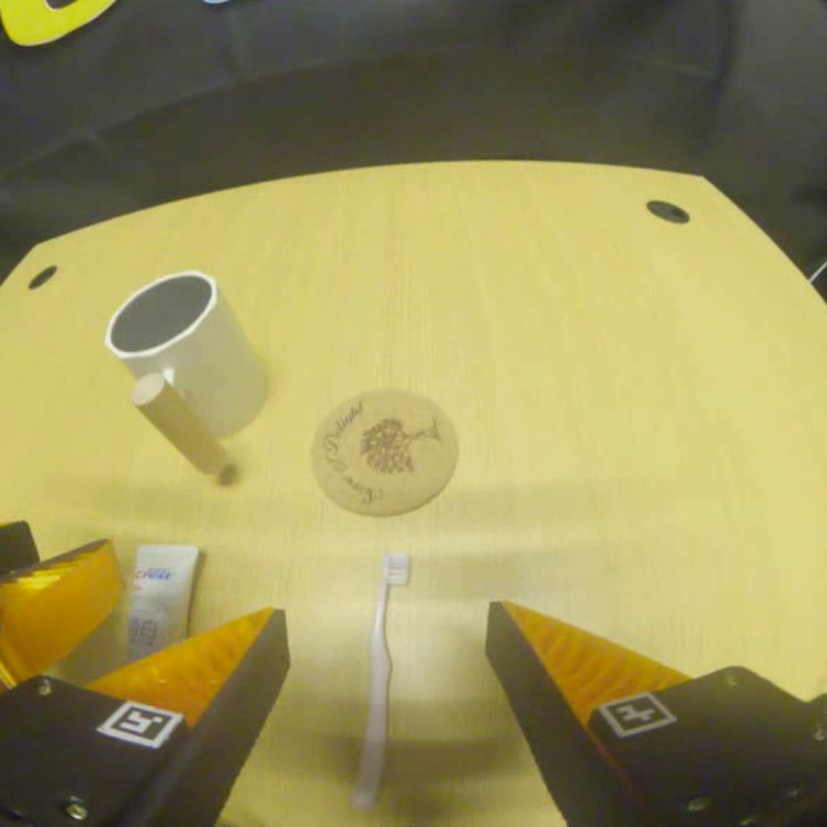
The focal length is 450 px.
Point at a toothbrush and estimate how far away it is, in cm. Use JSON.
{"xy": [392, 559], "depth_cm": 21.1}
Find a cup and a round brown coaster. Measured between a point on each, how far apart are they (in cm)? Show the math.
Cup: at (204, 368), depth ≈ 22.0 cm
Round brown coaster: at (386, 438), depth ≈ 24.9 cm
Gap across the image ≈ 10.3 cm
Depth gap = 24.9 - 22.0 = 2.9 cm
Straight-line distance = sqrt(gap across the image^2 + depth gap^2) = sqrt(10.3^2 + 2.9^2) = 10.7 cm
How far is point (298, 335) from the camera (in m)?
0.32
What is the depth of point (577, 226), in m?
0.37
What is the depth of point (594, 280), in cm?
32.1
